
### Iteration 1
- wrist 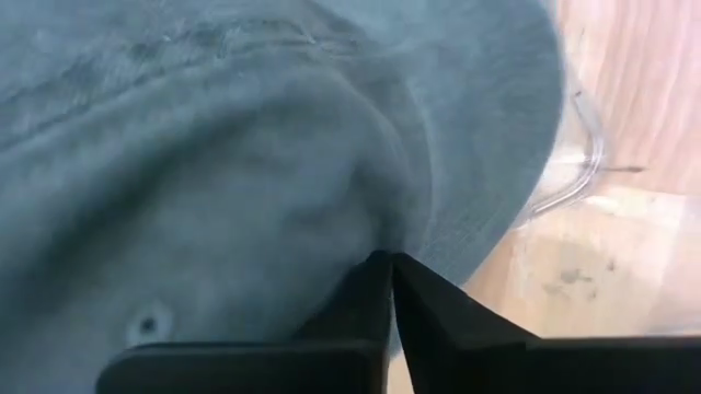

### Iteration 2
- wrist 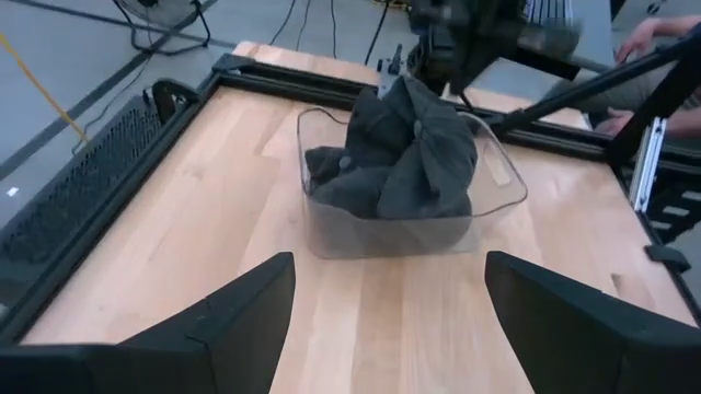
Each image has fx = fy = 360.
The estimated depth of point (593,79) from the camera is 55.5 cm.
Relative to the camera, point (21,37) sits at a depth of 222.6 cm.
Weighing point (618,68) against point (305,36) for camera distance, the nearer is point (618,68).
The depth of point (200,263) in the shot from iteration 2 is 39.9 cm.
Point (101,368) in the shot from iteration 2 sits 3.7 cm from the camera.
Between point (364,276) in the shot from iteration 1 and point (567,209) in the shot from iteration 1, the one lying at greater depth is point (567,209) in the shot from iteration 1.
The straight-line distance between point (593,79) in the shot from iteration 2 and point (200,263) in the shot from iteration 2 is 63.0 cm.
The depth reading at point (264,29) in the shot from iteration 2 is 269.5 cm.
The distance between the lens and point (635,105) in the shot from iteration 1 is 15.9 cm.
